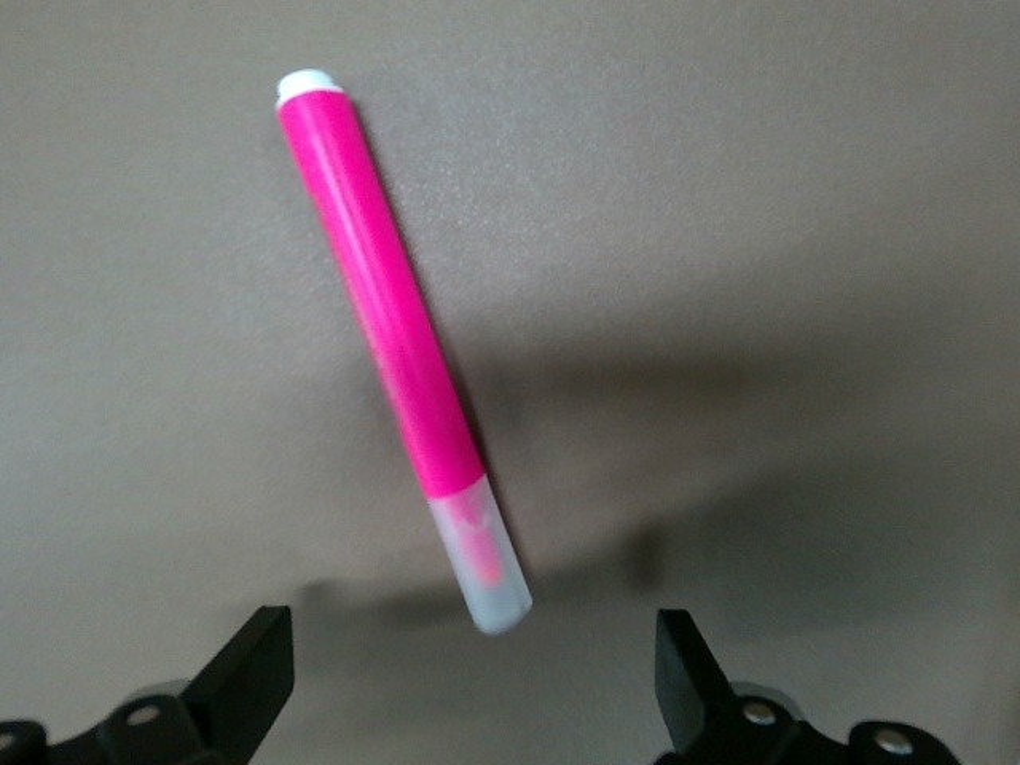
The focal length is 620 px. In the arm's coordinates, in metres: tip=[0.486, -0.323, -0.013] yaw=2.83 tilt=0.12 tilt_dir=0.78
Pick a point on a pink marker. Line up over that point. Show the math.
Pink marker: pixel (313, 107)
Where the gripper would land: (476, 622)
Error right in the image ≈ -0.029 m
Error up in the image ≈ 0.126 m
Image right, in the arm's axes = (cos(yaw), sin(yaw)) = (cos(2.83), sin(2.83)) = (-0.952, 0.307)
Image up, in the arm's axes = (-sin(yaw), cos(yaw)) = (-0.307, -0.952)
Move = error right × image right + error up × image up = -0.029 × (-0.952, 0.307) + 0.126 × (-0.307, -0.952) = (-0.011, -0.129) m
Goal = tip + move = (0.486, -0.323) + (-0.011, -0.129) = (0.475, -0.452) m
Length of the move = √((-0.011)² + (-0.129)²) = 0.129 m
Lined up already (within 0.02 m)? 0.129 ≥ 0.02, so no
